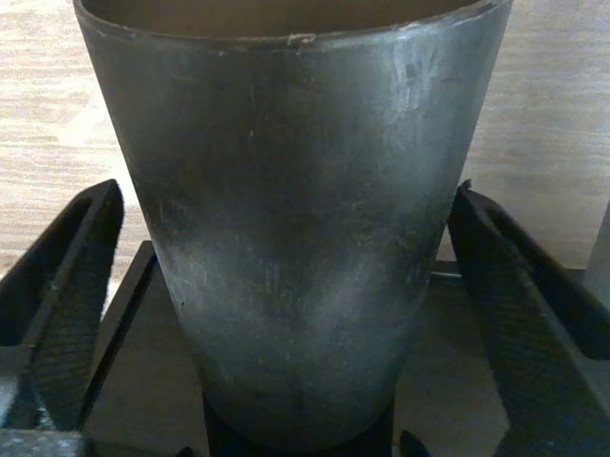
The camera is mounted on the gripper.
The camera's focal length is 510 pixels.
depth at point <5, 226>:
22.5 centimetres
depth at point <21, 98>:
18.4 centimetres
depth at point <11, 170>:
20.5 centimetres
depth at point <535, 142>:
18.3 centimetres
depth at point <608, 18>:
15.8 centimetres
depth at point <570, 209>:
19.8 centimetres
